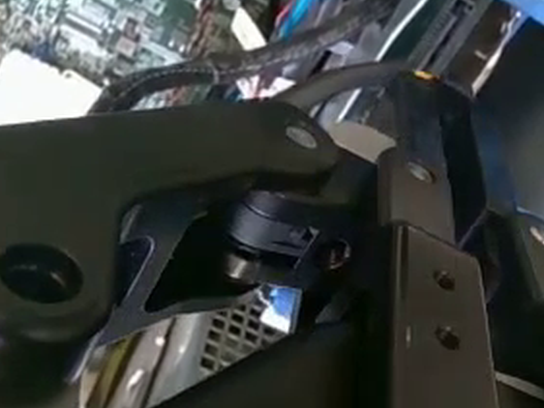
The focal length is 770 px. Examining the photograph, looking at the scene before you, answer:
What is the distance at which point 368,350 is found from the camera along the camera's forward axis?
8.5 centimetres

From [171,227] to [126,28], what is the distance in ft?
0.787

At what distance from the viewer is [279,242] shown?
11.1cm

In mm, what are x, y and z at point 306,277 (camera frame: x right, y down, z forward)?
(5, 11, 114)

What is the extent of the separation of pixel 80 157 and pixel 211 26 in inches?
9.29

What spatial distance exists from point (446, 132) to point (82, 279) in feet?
0.309

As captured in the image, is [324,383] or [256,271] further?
[256,271]

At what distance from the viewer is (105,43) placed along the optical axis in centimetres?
32.7

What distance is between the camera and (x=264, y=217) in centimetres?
10.9

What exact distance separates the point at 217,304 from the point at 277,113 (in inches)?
1.15

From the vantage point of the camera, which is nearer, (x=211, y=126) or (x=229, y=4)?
(x=211, y=126)

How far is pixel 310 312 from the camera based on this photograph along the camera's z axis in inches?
4.47

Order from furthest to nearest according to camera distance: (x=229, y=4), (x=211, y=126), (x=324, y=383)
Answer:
(x=229, y=4) > (x=211, y=126) > (x=324, y=383)

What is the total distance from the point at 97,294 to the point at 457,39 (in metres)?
0.120

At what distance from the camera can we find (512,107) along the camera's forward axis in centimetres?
25.8

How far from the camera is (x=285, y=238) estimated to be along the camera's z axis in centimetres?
11.1

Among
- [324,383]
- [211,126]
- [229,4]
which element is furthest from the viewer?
[229,4]

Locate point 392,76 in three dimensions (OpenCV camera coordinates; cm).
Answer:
(2.4, -2.6, 15.3)

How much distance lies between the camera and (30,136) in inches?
3.51

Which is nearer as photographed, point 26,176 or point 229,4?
point 26,176

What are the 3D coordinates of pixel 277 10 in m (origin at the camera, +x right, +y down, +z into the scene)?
(0.003, -0.076, 0.299)

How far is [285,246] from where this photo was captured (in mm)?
111
